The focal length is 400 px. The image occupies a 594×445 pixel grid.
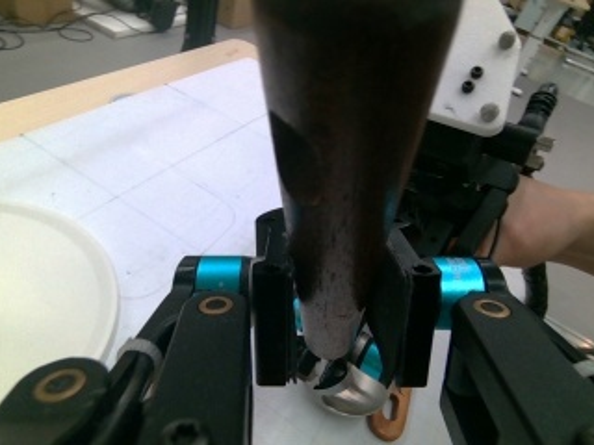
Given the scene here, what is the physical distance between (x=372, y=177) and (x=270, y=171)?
0.402 meters

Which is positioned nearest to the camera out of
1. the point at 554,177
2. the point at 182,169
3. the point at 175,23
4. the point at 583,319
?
the point at 182,169

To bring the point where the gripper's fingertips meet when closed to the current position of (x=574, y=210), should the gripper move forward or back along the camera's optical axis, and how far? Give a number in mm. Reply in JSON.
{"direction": "forward", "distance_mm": 124}

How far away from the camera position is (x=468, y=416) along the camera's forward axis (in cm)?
7.1

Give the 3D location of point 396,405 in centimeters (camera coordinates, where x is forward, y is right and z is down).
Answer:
(27.9, 6.8, 12.6)

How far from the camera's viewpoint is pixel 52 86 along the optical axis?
1566 mm

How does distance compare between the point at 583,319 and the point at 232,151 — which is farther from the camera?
the point at 583,319

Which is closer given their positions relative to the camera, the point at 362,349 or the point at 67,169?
the point at 362,349

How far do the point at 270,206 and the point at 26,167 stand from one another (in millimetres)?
227

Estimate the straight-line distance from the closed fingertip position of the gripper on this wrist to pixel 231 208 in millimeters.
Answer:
289

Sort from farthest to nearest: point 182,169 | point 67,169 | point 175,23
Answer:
point 175,23, point 182,169, point 67,169

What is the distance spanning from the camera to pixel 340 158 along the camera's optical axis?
0.053 metres

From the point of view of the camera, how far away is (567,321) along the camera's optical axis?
136.7 cm

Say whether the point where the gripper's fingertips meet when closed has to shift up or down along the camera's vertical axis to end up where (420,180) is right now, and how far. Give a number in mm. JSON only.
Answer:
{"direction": "up", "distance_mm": 25}

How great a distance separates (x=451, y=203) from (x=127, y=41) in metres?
2.248

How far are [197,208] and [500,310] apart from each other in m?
0.336

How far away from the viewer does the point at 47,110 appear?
455mm

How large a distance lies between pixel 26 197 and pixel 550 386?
0.388 meters

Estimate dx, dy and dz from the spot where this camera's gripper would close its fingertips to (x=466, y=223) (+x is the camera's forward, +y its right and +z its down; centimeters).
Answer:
(6.3, 6.5, -0.6)

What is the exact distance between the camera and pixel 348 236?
0.069 meters

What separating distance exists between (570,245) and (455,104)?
0.167 metres

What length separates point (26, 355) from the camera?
23.5 cm

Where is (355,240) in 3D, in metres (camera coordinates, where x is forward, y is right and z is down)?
(0.070, 0.010, 0.003)

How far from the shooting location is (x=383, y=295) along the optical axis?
0.290 feet

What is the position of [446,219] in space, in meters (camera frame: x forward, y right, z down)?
(0.179, 0.066, -0.001)

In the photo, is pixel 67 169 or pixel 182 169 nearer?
pixel 67 169

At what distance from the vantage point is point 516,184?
0.177 meters
